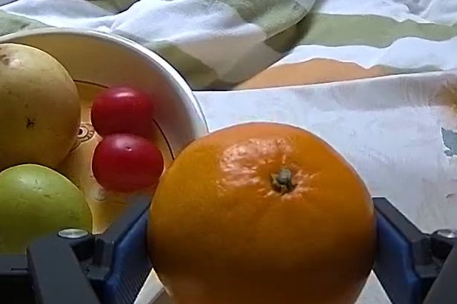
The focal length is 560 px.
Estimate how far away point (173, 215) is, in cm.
11.1
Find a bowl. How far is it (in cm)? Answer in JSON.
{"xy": [100, 61], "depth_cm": 30.7}
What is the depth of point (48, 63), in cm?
26.1
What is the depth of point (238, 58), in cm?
55.0
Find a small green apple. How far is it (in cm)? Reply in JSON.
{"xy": [29, 201], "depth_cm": 20.9}
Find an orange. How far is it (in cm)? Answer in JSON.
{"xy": [260, 221], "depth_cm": 10.5}
